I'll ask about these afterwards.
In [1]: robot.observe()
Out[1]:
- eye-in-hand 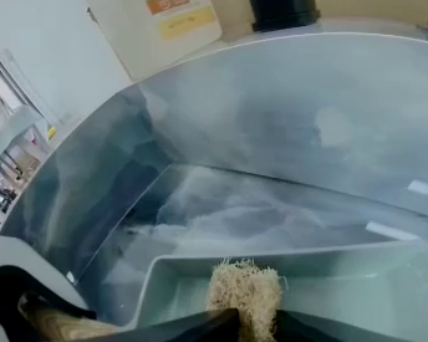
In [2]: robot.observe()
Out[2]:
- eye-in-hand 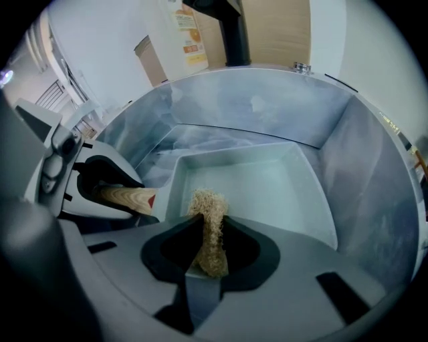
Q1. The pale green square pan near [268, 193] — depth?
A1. 13.6 centimeters.

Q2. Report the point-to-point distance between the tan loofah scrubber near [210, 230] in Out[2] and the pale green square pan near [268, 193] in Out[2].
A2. 9.7 centimeters.

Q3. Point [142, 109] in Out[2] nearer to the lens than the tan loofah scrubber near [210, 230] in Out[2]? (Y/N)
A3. N.

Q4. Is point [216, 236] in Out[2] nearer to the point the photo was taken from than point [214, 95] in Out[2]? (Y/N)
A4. Y.

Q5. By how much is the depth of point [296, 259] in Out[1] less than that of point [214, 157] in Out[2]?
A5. 6.8 centimeters.

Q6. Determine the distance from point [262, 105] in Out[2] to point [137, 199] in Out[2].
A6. 25.5 centimeters.

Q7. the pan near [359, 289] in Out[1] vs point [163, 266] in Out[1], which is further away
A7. Point [163, 266] in Out[1].

